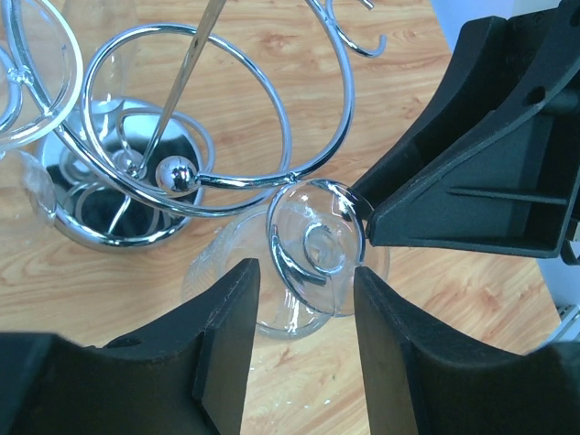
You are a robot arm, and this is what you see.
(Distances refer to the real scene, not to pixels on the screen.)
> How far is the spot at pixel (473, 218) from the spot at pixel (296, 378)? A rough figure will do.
approximately 31cm
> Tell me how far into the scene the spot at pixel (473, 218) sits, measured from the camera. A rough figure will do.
approximately 16cm
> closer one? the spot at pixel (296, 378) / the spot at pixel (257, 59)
the spot at pixel (296, 378)
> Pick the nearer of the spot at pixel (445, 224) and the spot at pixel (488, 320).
the spot at pixel (445, 224)
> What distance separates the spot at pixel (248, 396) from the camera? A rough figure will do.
approximately 38cm
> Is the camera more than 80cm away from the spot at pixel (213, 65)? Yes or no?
no
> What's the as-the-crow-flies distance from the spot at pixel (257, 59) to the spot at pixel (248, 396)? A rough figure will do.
approximately 38cm
